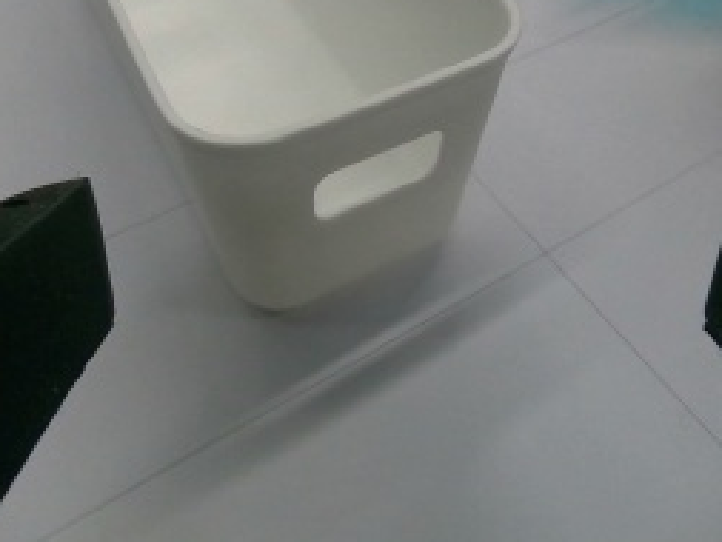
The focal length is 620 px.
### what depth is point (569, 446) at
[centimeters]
19.7 centimeters or so.

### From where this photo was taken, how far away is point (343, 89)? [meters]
I'd say 0.278 meters.

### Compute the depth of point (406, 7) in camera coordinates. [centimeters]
It's 20.9 centimeters away.

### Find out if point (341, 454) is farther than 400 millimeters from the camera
No.

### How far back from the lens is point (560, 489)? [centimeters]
About 19.0 centimeters from the camera.

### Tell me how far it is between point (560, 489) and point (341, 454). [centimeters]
I get 6.8 centimeters.

